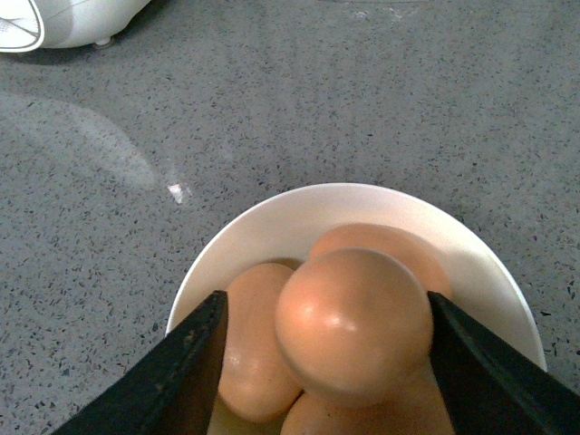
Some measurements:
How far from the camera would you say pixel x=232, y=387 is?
11.6 cm.

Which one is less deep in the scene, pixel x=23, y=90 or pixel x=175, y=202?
Pixel x=175, y=202.

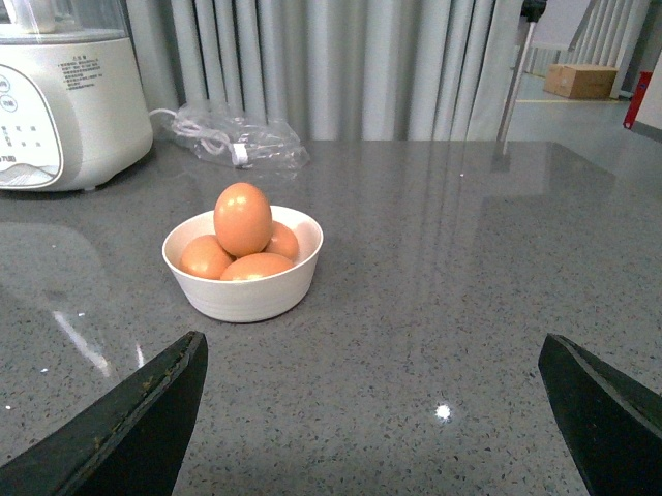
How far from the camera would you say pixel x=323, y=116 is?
70.9 cm.

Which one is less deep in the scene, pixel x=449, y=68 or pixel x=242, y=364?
Pixel x=242, y=364.

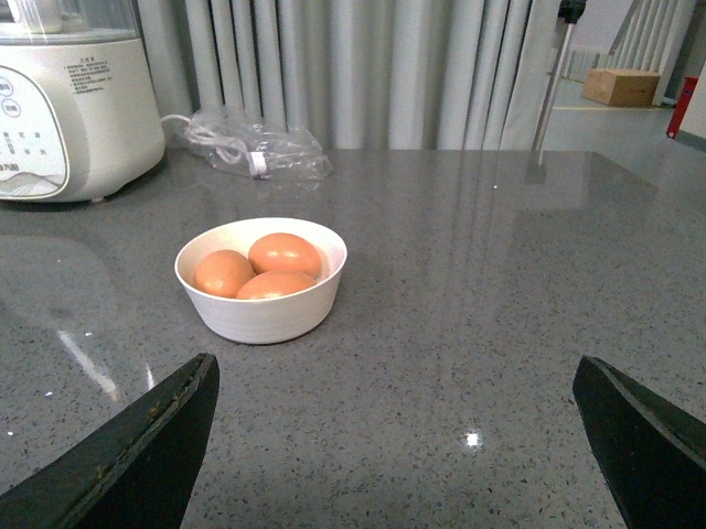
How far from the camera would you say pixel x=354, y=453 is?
22.3 cm.

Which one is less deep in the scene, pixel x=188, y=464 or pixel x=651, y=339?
Pixel x=188, y=464.

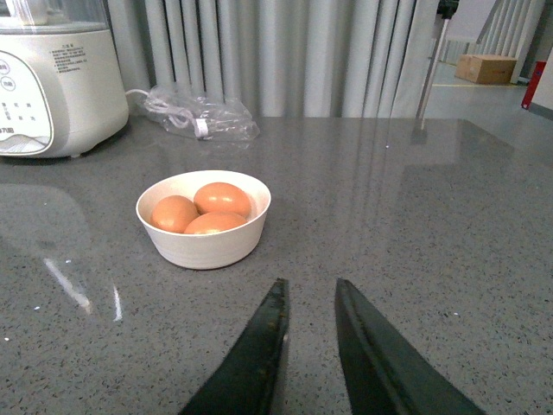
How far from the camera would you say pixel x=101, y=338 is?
23.4 cm.

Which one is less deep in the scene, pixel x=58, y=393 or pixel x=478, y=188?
Pixel x=58, y=393.

